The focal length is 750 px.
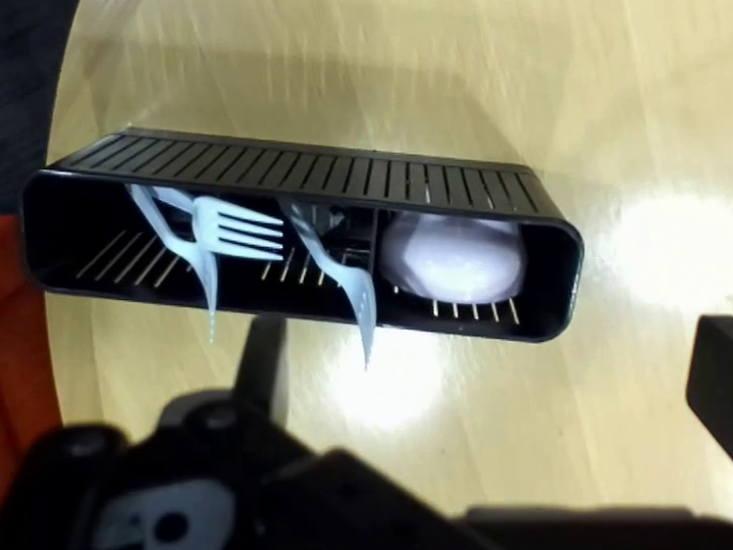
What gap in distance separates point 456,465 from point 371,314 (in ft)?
0.668

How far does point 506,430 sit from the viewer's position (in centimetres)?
52.0

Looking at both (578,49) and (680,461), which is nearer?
(578,49)

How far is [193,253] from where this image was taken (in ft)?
1.142

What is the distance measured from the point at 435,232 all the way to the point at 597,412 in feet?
0.682

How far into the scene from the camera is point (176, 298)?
0.357 m

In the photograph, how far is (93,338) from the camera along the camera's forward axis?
1.598 ft

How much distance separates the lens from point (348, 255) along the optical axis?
397mm

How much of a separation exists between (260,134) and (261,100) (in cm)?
2.0

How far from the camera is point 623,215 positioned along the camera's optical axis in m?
0.451

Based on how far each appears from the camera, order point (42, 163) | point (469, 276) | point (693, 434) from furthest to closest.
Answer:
point (42, 163) > point (693, 434) > point (469, 276)

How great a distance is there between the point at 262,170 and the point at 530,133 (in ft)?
0.530

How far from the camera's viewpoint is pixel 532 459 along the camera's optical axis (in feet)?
1.733

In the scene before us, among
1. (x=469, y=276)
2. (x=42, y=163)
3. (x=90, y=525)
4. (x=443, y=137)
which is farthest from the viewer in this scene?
(x=42, y=163)

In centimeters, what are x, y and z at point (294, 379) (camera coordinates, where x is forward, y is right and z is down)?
(51.3, -5.0, 7.1)

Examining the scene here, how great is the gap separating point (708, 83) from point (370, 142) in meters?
0.189

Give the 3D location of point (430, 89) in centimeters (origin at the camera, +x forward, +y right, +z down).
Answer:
(42.5, 3.6, -10.6)

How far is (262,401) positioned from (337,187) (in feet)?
0.785

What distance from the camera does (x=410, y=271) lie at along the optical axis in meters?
0.389

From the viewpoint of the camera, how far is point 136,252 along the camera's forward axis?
40.7 cm

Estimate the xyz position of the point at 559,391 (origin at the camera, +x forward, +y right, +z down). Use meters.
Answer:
(0.504, 0.128, 0.077)

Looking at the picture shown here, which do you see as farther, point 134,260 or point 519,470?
point 519,470

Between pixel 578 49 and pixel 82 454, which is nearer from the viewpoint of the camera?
pixel 82 454
